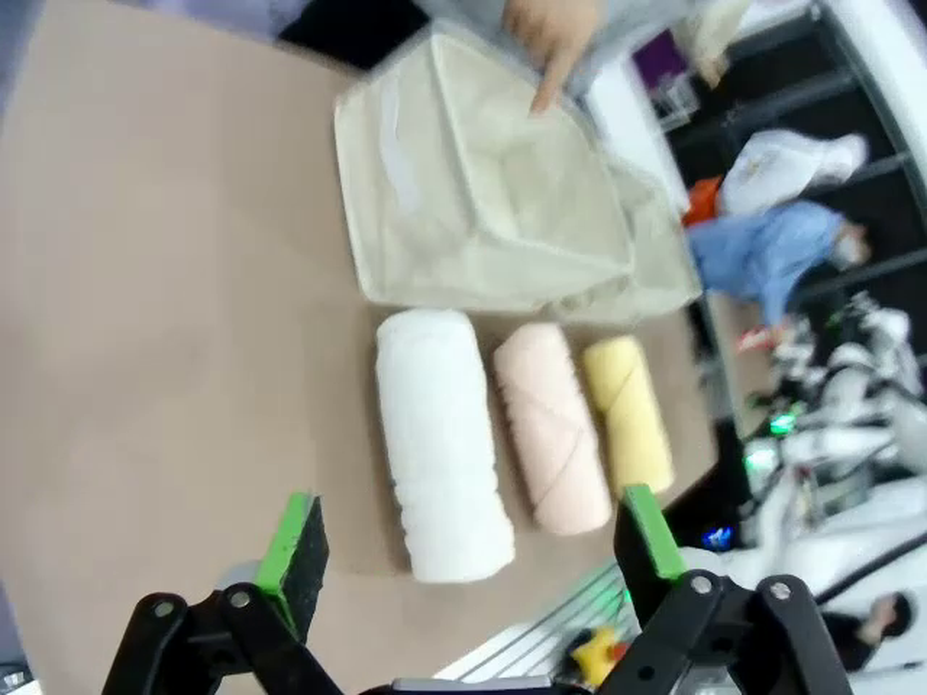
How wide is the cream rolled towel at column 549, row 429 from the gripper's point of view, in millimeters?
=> That'd be about 83 millimeters.
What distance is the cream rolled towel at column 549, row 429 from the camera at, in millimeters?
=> Roughly 500 millimeters.
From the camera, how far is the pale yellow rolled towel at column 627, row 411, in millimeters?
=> Roughly 639 millimeters from the viewpoint.
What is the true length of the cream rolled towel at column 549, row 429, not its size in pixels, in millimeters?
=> Estimated 213 millimeters.
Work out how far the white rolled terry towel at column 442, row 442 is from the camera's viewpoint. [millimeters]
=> Depth: 374 millimeters.
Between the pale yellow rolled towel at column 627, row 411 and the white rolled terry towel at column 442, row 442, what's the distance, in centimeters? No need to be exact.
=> roughly 35 centimeters
